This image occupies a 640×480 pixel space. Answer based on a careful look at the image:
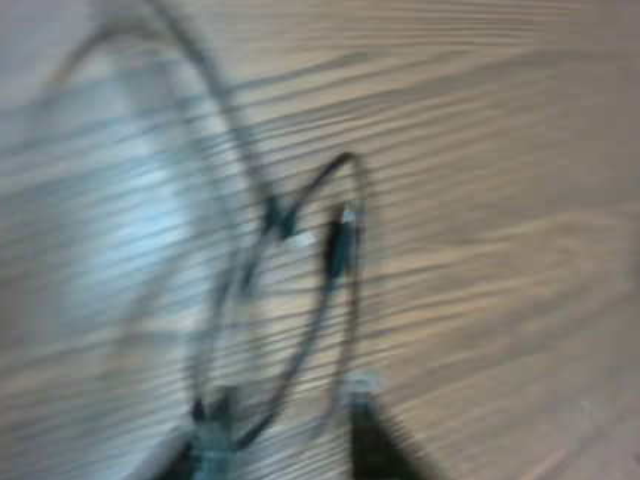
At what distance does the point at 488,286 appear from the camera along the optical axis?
31.7cm

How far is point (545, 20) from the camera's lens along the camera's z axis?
1.166 feet

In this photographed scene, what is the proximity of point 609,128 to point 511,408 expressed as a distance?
0.23m

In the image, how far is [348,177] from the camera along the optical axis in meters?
0.27

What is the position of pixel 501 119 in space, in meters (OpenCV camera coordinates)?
(0.122, -0.081, 0.329)

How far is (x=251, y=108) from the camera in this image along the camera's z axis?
24.4 centimetres

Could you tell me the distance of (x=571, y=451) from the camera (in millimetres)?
349

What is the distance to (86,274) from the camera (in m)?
0.20

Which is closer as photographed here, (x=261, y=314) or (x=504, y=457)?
(x=261, y=314)

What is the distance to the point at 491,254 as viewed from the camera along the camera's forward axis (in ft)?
1.05

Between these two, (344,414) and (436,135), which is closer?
(344,414)

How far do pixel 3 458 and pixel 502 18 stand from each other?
1.243 feet

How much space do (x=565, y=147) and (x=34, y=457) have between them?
1.234ft

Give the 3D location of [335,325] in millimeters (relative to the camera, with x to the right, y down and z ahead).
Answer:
(8, 46, 262)

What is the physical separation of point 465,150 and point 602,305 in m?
0.17

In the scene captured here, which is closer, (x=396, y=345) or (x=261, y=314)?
(x=261, y=314)

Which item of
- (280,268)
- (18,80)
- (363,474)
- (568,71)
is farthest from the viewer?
(568,71)

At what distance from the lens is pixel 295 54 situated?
257 millimetres

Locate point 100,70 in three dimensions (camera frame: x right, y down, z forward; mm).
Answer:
(-98, -76, 210)

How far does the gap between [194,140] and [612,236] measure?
329 millimetres

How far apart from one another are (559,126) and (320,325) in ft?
0.78

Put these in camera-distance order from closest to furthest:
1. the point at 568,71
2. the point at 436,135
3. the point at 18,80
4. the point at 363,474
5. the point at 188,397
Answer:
the point at 363,474, the point at 18,80, the point at 188,397, the point at 436,135, the point at 568,71

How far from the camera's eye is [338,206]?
266mm
